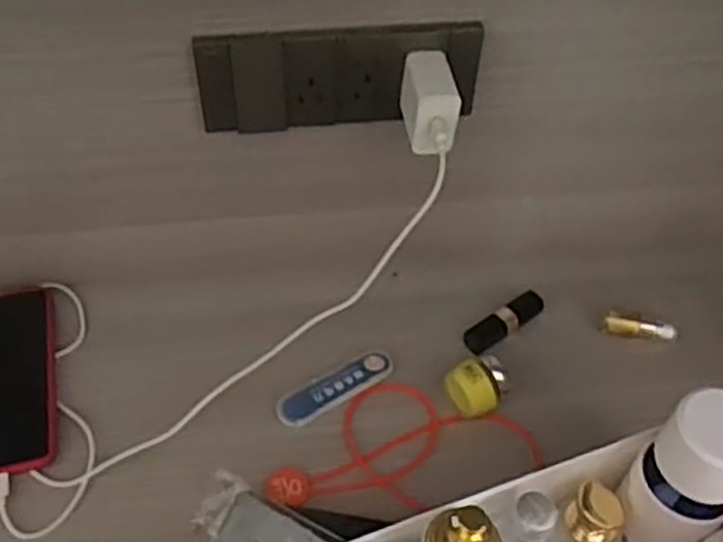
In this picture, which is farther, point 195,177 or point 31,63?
point 195,177

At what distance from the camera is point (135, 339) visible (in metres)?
0.657

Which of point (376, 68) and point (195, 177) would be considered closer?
point (376, 68)

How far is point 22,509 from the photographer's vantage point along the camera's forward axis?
0.555 m

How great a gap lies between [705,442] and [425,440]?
22.6 cm

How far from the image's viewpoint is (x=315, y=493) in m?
0.570

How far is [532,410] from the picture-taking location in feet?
2.065

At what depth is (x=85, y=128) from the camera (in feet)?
2.011

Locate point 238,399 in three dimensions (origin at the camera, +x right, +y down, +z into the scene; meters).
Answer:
(-0.094, 0.098, 0.614)

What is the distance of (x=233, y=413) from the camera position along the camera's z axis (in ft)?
1.989

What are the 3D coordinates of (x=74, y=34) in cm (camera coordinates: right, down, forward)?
(-21.0, -17.4, 58.9)

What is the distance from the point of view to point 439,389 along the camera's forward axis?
2.073ft

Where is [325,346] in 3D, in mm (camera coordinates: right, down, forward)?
(-29, 60, 645)

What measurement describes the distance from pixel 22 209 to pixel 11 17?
15.1 cm

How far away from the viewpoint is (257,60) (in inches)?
21.05

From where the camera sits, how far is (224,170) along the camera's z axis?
66.1 cm

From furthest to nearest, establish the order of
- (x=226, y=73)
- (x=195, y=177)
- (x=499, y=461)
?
1. (x=195, y=177)
2. (x=499, y=461)
3. (x=226, y=73)

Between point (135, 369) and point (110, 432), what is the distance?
2.32 inches

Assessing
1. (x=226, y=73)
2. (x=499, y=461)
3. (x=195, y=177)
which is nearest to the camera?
(x=226, y=73)

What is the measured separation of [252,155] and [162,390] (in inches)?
7.98

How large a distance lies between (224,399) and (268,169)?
0.629 feet

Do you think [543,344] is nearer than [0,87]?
No

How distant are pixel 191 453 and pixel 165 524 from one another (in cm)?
5.2
